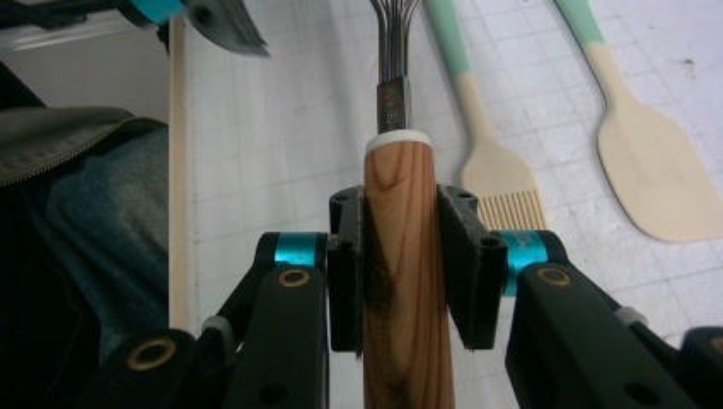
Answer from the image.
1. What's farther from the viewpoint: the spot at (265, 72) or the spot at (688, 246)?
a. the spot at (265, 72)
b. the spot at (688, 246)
a
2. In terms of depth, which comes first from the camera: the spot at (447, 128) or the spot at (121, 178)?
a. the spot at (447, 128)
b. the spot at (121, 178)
a
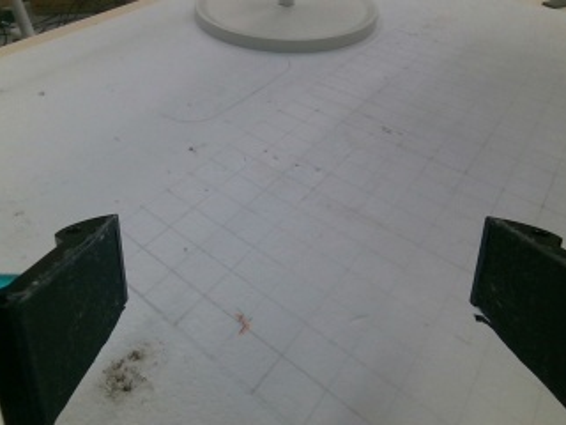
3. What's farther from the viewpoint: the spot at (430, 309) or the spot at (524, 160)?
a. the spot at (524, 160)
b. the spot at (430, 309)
a
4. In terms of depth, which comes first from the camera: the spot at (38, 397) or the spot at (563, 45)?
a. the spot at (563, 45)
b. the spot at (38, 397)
b
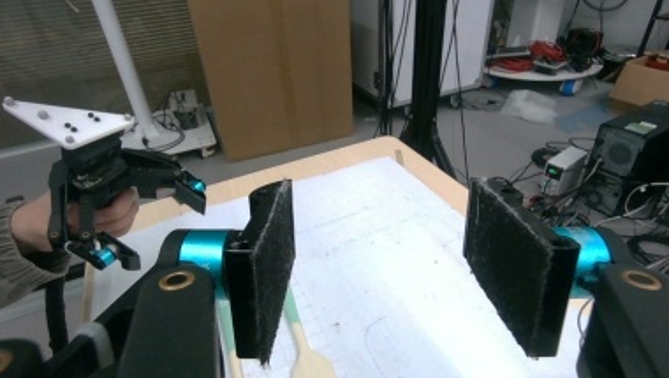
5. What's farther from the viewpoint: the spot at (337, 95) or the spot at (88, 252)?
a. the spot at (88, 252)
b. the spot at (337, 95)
b
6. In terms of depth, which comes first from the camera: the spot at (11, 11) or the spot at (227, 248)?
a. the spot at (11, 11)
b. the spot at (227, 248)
b
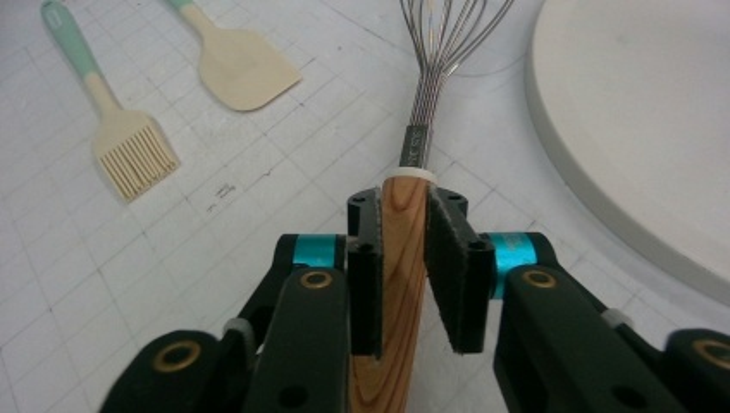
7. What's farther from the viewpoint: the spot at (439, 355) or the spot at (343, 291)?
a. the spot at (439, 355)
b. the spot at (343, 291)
a
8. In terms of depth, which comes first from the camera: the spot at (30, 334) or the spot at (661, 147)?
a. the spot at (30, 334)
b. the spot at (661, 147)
b
